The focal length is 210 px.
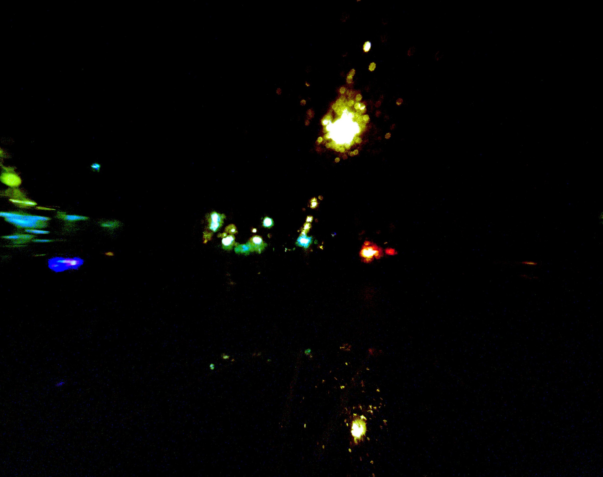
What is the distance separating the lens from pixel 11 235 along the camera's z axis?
156 inches

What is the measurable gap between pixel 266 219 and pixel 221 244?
6.09 m

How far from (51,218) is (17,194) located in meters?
0.77

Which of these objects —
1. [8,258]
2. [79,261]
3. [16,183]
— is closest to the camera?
[16,183]

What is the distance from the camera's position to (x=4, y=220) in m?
3.64

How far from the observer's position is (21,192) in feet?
11.3

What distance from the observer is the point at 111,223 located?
558 centimetres

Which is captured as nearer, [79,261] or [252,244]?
[79,261]

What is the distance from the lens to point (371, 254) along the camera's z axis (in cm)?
837

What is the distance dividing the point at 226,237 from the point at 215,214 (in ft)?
8.55

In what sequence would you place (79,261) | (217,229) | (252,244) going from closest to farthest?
(79,261) → (217,229) → (252,244)

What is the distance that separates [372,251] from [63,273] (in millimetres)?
8771

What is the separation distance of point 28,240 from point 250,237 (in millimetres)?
19797

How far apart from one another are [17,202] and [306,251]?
27389 millimetres

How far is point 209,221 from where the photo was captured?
70.1 ft

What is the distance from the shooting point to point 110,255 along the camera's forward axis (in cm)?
595

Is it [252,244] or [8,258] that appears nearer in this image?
[8,258]

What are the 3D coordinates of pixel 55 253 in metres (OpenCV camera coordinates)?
(-5.26, 0.28, 4.51)

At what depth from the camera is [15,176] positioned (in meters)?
2.88

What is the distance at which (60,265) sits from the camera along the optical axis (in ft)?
15.2

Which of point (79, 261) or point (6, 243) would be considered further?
point (79, 261)

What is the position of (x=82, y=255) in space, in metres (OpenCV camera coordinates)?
(-5.26, 0.35, 5.05)

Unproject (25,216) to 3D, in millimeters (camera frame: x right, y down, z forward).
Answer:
(-4904, -423, 3738)
